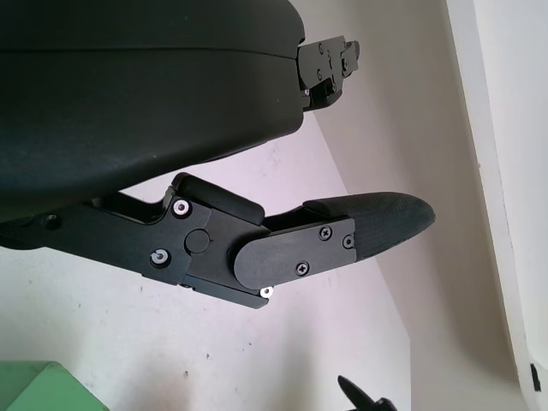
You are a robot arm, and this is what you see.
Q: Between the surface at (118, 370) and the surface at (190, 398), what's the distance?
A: Around 6.9 cm, point to point.
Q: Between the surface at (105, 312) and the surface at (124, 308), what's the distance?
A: Around 1.4 cm, point to point.
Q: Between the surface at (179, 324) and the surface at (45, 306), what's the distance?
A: Around 10.0 cm, point to point.
